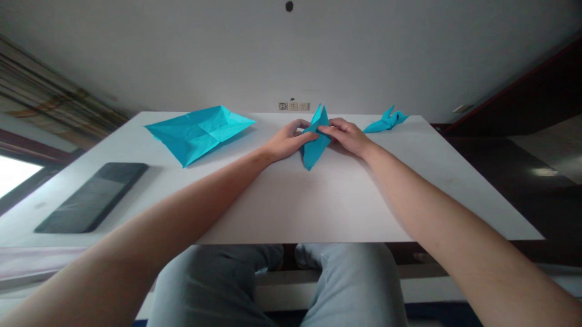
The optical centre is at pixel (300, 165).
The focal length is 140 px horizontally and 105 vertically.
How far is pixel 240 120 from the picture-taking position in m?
0.359

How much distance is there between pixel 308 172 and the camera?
0.302 m

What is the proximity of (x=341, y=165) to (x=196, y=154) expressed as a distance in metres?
0.333

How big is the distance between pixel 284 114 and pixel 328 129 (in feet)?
0.847

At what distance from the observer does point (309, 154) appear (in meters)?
0.305

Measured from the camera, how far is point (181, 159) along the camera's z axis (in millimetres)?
310

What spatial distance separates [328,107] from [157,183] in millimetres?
1259

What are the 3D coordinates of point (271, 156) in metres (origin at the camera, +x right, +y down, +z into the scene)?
(-0.056, -0.024, 0.272)

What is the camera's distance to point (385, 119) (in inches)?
15.15

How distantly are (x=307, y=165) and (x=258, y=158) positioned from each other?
10.6cm

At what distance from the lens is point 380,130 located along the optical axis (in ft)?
1.317

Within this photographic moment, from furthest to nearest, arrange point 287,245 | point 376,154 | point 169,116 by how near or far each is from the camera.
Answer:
point 287,245 > point 169,116 > point 376,154

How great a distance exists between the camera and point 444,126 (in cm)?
136.4

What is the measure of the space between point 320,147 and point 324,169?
66 mm

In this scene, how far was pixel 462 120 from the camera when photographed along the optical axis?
1249 mm

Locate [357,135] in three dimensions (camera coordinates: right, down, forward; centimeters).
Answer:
(11.8, -8.3, 28.7)

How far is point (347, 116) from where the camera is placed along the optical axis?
1.240 m

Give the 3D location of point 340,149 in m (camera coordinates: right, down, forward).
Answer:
(0.096, -0.053, 0.338)

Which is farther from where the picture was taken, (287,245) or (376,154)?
(287,245)

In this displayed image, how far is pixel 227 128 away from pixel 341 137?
0.289 metres

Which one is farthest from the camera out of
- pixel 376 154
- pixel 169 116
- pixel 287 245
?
pixel 287 245

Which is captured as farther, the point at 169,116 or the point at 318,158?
the point at 169,116
